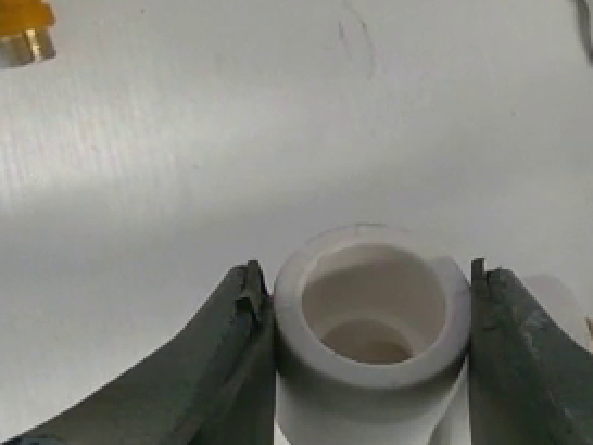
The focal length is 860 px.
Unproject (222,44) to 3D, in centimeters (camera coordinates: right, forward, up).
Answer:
(-3.7, 43.6, 9.0)

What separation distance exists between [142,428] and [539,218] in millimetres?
517

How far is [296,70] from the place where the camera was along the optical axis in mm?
459

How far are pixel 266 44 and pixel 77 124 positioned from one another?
0.108 m

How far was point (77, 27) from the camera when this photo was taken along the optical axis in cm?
39.7

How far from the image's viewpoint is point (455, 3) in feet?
1.696

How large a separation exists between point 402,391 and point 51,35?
12.32 inches

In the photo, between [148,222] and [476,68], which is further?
[476,68]

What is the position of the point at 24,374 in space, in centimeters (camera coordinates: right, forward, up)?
(-11.9, 39.4, -6.7)

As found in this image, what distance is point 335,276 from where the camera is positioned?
142 mm

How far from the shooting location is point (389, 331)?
0.488 ft

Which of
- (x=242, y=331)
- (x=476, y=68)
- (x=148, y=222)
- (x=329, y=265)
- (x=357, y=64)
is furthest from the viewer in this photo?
(x=476, y=68)

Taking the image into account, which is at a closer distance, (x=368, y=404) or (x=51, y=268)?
(x=368, y=404)

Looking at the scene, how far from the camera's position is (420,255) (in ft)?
0.458

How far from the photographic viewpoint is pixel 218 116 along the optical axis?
43.7 cm

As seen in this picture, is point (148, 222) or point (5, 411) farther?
point (148, 222)

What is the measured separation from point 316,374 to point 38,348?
0.976ft

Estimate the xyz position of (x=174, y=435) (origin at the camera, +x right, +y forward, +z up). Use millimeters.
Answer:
(-11, 78, -19)

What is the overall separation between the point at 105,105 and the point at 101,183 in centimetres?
3.6

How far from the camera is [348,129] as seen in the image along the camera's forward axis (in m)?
0.480

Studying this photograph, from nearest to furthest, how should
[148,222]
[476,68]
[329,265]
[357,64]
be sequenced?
[329,265] < [148,222] < [357,64] < [476,68]

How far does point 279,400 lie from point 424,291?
3.0cm

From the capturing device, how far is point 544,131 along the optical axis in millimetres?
565
